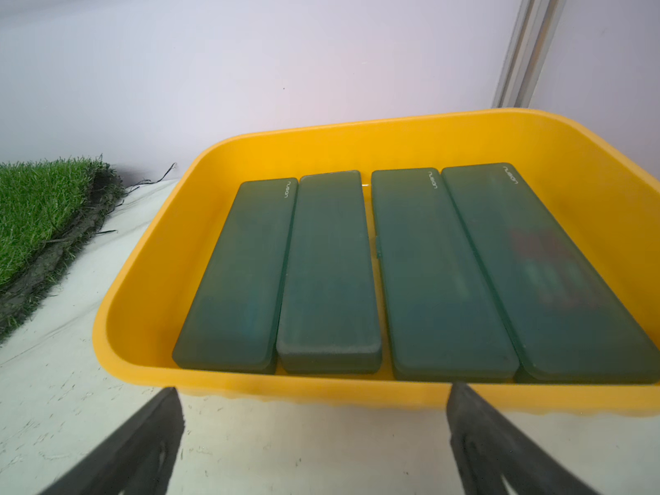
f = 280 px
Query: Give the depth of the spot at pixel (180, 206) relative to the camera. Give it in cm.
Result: 23.1 centimeters
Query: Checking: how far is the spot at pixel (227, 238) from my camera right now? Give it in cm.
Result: 24.9 centimeters
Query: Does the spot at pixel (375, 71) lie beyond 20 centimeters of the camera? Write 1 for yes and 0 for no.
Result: 1
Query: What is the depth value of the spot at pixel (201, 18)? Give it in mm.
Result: 297 millimeters
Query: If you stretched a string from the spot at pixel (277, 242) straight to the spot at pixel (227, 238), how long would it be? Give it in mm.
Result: 50 millimeters
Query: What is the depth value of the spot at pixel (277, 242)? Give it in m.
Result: 0.241 meters
